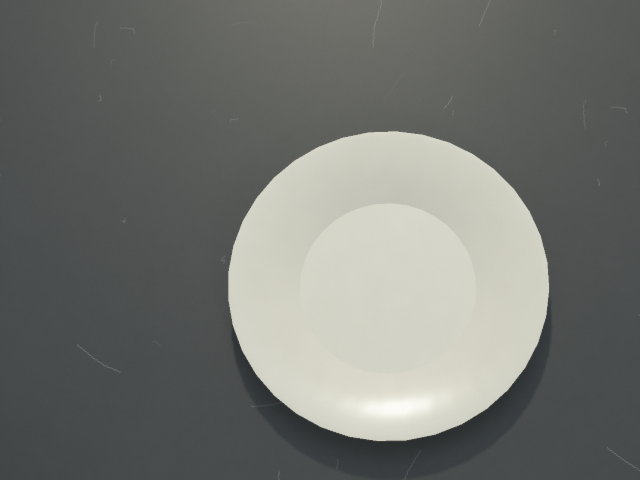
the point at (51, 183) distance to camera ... 630 mm
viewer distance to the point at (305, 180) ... 607 mm
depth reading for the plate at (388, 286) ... 598 mm
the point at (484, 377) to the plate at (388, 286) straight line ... 64 mm
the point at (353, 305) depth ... 597 mm
